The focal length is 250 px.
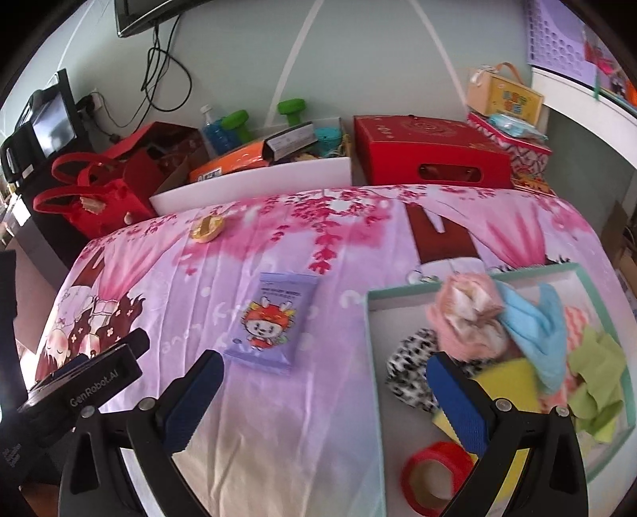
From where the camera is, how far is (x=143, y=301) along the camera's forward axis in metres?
0.263

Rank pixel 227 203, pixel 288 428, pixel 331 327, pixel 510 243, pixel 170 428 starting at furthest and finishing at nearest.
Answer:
1. pixel 227 203
2. pixel 510 243
3. pixel 331 327
4. pixel 288 428
5. pixel 170 428

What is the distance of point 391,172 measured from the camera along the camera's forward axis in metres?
0.414

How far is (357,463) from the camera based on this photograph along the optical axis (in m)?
0.142

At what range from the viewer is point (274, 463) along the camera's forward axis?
14.6cm

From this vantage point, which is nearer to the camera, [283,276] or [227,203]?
[283,276]

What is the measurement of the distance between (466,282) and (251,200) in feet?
1.138

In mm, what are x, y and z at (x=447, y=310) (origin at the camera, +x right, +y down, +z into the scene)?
(82, 19, 147)

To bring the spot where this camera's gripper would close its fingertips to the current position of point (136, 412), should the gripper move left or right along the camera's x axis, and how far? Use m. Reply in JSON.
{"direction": "left", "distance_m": 0.063}

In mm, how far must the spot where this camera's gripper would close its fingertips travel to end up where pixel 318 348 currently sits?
81

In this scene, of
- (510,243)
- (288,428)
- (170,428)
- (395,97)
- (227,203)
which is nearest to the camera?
(170,428)

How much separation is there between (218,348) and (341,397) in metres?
0.125

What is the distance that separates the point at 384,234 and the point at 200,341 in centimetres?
24.2

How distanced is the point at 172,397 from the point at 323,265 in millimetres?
216

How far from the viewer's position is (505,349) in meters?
0.131

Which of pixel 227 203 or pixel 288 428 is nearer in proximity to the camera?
pixel 288 428

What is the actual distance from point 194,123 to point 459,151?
696 mm

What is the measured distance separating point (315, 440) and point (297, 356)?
75 millimetres

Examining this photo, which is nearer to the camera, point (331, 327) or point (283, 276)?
point (331, 327)

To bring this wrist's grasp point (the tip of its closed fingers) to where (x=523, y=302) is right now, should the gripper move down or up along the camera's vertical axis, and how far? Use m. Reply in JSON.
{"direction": "up", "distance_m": 0.022}

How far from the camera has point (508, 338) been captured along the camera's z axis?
13.8cm

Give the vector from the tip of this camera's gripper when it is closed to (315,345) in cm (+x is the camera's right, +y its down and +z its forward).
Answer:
(-0.7, 2.0, 8.0)

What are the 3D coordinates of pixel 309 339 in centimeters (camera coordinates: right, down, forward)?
(-1.1, 5.2, 21.5)

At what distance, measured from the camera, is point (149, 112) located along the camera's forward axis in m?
0.470

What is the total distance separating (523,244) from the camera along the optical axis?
248 mm

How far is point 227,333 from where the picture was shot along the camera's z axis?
0.742 ft

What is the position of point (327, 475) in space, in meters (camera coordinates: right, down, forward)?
(0.004, 0.142, 0.138)
